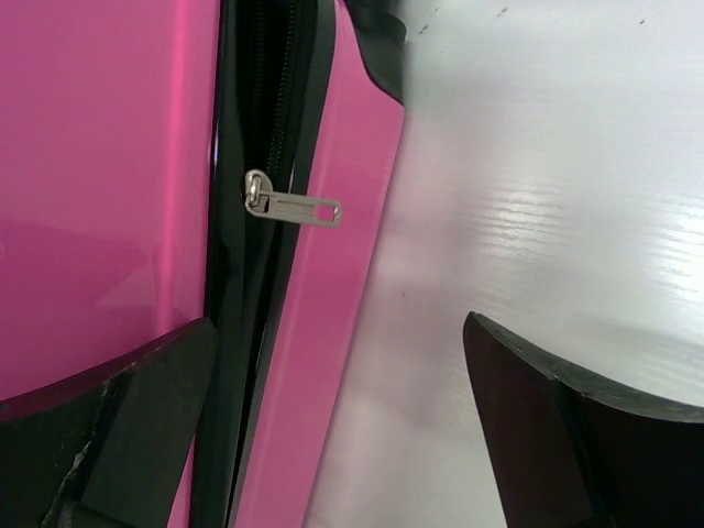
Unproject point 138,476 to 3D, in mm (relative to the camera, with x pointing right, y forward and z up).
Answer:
(-48, 95, -45)

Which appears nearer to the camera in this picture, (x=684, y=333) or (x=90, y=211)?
(x=90, y=211)

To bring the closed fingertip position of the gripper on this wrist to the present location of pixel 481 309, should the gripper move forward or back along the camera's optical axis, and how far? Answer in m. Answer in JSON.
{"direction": "forward", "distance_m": 0.097}

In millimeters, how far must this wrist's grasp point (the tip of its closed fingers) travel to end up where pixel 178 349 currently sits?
54

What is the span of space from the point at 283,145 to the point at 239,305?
0.198 ft

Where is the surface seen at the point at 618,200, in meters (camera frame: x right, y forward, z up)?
(0.130, 0.212, 0.036)

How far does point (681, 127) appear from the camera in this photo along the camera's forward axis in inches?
7.80

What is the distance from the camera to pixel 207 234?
5.52 inches

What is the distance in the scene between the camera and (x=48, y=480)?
68 millimetres

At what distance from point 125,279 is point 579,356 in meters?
0.21

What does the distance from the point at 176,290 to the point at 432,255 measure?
16.4 cm

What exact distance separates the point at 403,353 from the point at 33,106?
22.0 cm

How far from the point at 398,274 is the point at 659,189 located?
14.2 cm

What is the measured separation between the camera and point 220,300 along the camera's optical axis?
149mm

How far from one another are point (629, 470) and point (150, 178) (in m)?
0.12

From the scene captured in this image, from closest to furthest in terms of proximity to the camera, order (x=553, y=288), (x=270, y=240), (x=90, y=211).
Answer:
(x=90, y=211)
(x=270, y=240)
(x=553, y=288)

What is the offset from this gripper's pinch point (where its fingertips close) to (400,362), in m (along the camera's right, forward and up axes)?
(0.033, 0.121, -0.037)

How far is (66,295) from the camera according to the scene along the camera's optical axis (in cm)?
10.9

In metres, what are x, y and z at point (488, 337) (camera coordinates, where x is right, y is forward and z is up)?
(0.038, 0.123, -0.018)

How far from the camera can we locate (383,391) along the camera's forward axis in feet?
0.91

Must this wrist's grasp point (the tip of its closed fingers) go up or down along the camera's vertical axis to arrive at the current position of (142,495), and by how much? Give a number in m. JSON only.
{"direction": "down", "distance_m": 0.031}

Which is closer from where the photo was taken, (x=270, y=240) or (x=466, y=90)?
(x=270, y=240)

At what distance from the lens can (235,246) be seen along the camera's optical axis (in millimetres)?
149

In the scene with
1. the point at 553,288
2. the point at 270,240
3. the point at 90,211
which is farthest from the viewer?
the point at 553,288

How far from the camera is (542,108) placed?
232 millimetres

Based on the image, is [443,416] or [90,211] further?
[443,416]

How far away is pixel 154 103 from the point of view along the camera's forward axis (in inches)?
4.56
